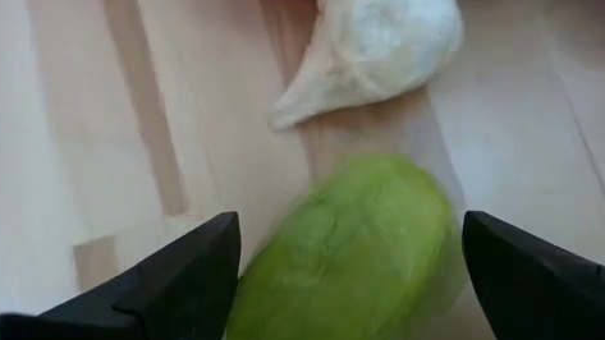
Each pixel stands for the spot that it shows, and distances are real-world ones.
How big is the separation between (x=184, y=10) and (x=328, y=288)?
11.6 cm

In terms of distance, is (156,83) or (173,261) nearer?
(173,261)

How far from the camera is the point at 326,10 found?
0.115 metres

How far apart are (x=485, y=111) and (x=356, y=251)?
7.3 cm

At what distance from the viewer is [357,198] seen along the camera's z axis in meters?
0.106

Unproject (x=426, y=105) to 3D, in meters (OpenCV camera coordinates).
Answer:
(0.043, -0.022, 0.141)

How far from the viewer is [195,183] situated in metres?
0.146

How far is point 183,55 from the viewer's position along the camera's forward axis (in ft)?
0.502

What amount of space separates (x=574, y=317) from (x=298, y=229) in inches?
2.40

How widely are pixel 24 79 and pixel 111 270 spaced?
0.081m

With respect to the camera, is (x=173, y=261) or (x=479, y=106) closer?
(x=173, y=261)

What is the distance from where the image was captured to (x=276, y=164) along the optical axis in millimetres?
143

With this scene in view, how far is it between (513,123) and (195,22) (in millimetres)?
119

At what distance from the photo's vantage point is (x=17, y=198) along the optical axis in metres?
0.153

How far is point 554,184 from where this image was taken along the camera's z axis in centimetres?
13.2

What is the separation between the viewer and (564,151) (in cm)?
13.3

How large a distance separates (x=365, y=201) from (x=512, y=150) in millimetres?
63

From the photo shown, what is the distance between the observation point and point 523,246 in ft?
0.270

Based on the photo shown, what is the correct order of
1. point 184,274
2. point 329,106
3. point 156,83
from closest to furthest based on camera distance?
point 184,274
point 329,106
point 156,83

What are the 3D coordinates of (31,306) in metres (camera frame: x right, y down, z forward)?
(-0.094, 0.047, 0.146)

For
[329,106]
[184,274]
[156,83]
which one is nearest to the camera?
[184,274]

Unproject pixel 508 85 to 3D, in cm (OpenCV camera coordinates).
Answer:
(7.0, -2.9, 13.8)
